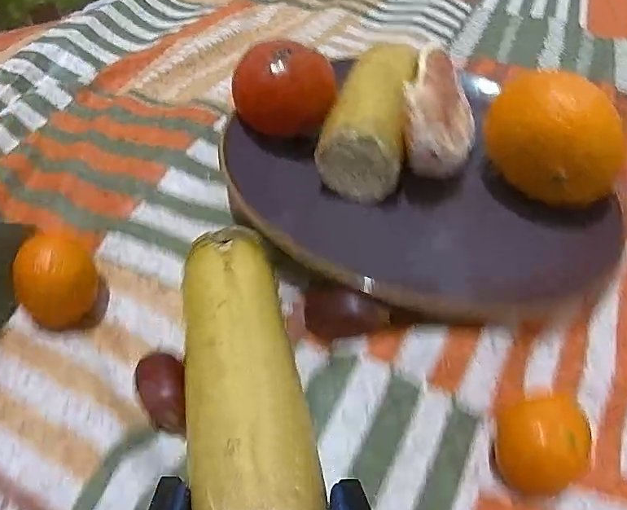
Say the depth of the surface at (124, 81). That's 12.3 inches.
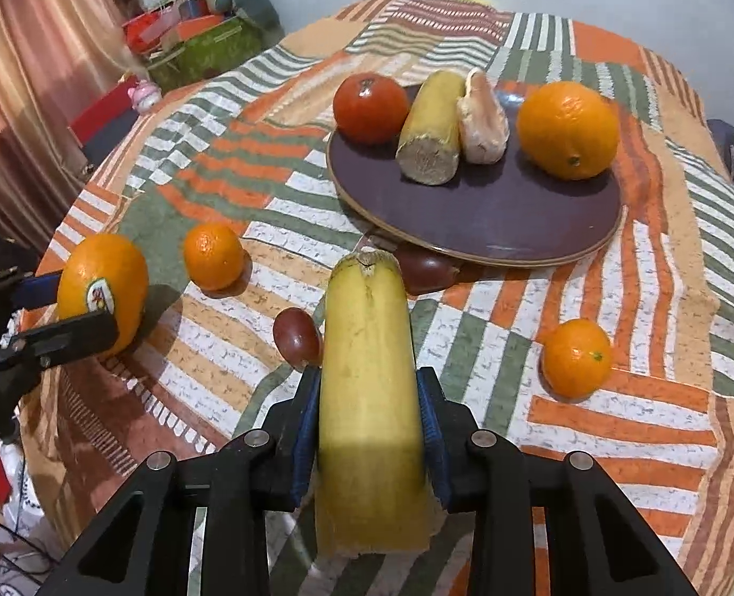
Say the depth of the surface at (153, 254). That's 7.6 inches.
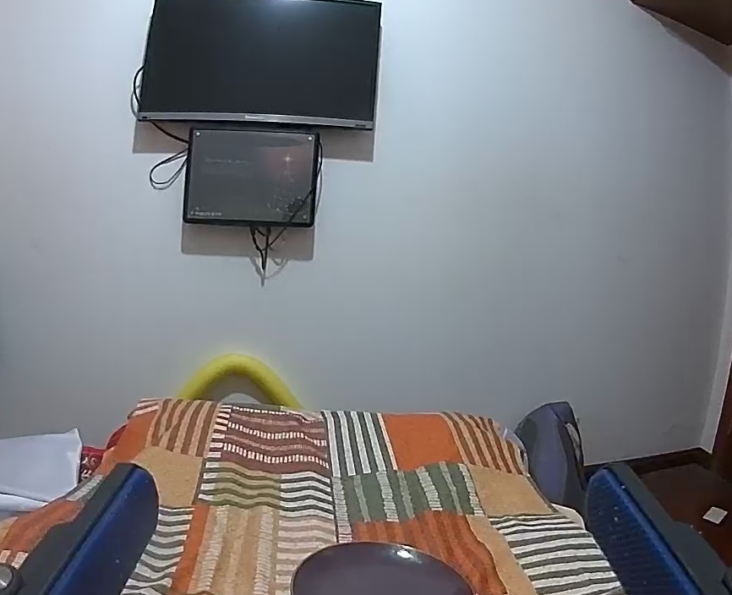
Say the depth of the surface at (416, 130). That's 64.6 inches.
